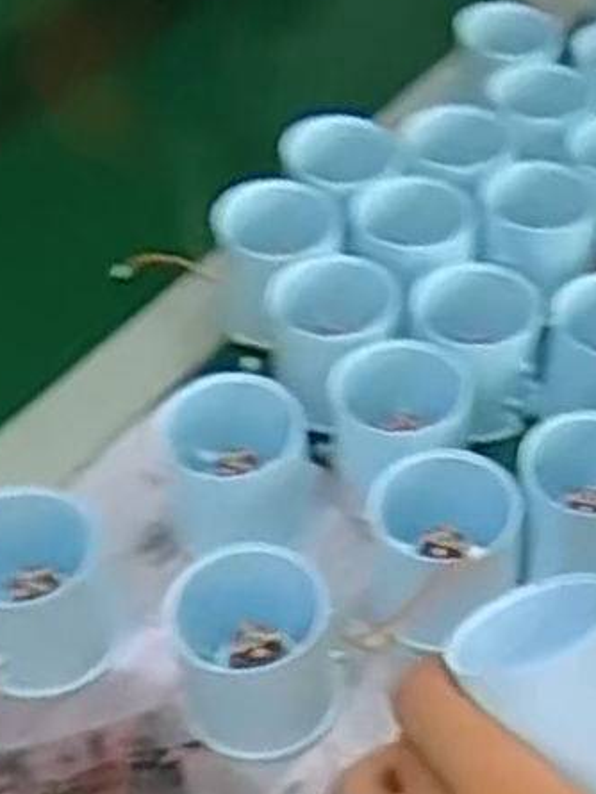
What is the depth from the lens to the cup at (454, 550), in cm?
44.6
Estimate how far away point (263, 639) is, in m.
0.393
